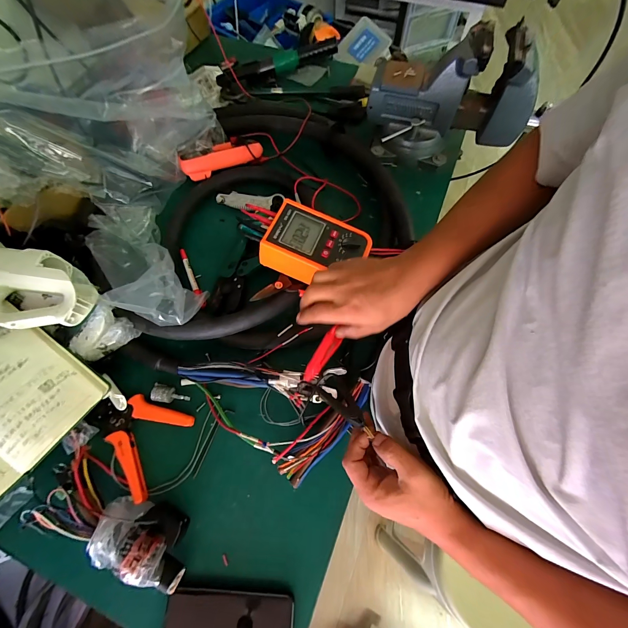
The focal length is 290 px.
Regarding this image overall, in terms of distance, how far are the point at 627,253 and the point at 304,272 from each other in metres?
0.349

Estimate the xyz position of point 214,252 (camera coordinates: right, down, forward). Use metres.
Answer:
(-0.200, -0.124, 0.586)

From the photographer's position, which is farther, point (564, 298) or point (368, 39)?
point (368, 39)

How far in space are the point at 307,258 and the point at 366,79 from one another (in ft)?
2.007

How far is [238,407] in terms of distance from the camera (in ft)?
1.559

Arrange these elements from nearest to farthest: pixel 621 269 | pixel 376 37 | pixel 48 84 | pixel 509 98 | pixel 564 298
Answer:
pixel 621 269 → pixel 564 298 → pixel 48 84 → pixel 509 98 → pixel 376 37

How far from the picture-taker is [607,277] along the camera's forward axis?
0.157 m

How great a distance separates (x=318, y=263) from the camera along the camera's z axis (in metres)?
0.435

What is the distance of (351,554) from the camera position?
1.072 meters

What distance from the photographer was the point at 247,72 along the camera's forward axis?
0.707m

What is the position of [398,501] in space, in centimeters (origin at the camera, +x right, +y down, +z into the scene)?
(8.1, 18.0, 28.0)

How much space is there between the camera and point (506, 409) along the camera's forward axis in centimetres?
21.3

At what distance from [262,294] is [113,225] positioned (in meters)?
0.352

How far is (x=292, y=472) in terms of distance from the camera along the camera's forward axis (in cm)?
40.4

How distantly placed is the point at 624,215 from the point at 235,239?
1.809 feet

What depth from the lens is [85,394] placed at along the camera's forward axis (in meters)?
0.421

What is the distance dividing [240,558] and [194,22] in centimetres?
119.2

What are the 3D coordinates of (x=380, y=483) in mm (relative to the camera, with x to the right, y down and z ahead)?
(67, 170, 292)

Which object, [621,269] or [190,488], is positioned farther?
[190,488]

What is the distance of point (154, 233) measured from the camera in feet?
1.928

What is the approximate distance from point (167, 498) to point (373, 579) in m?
1.033

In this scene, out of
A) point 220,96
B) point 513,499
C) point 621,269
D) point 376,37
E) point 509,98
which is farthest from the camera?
point 376,37

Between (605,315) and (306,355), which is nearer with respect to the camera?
(605,315)
